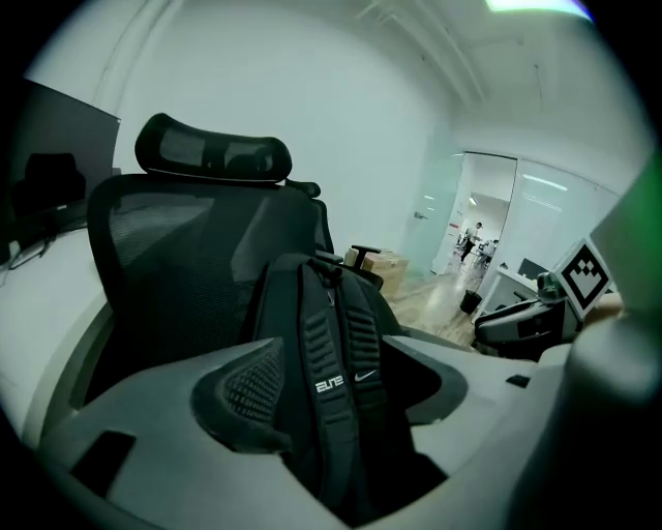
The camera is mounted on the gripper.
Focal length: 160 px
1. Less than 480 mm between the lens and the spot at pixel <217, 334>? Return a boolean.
true
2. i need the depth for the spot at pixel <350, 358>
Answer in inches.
Somewhere near 10.8 in.
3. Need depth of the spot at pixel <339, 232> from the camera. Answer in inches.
The camera is 65.8 in from the spot at pixel <339, 232>.
